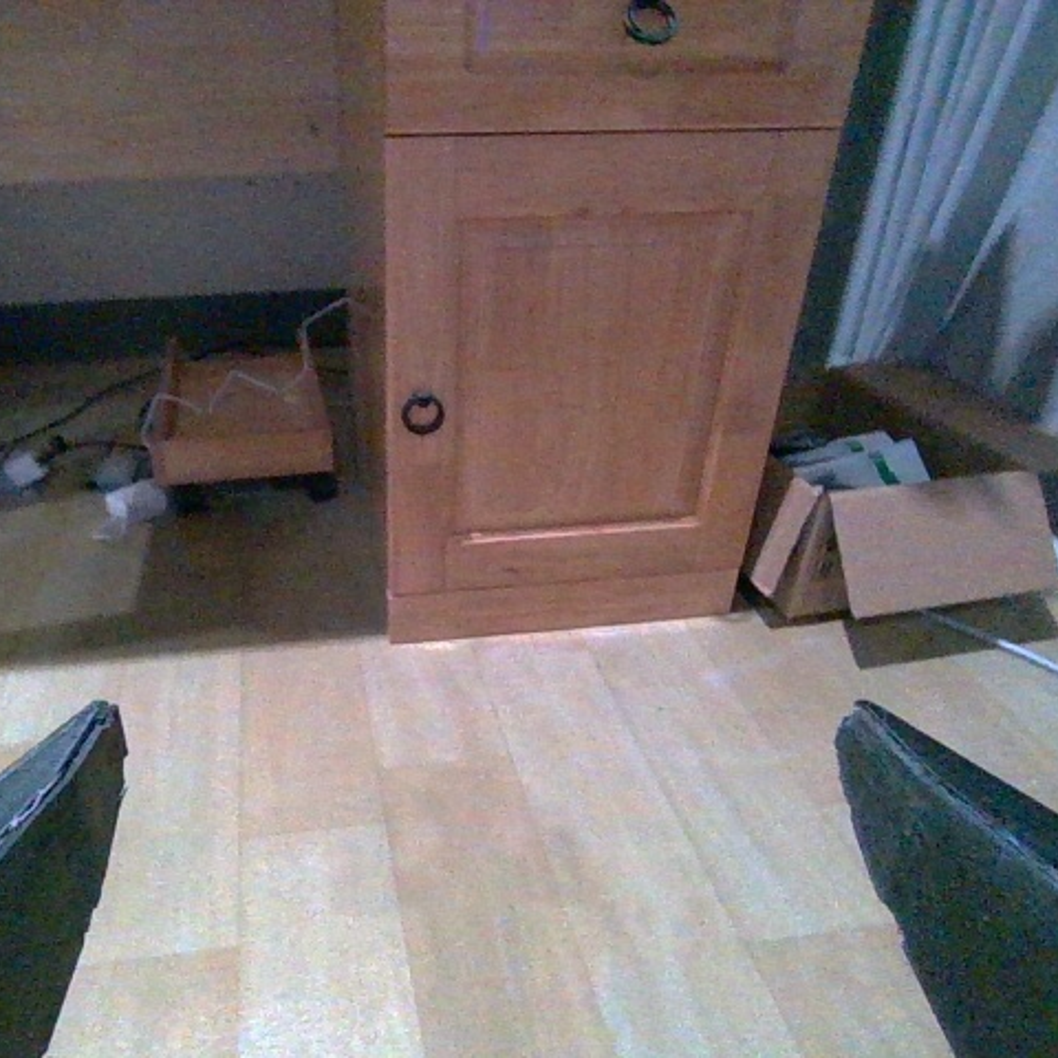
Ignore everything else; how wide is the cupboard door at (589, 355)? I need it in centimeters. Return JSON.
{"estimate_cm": 40.4}
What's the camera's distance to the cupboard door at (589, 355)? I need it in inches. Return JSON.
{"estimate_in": 34.0}
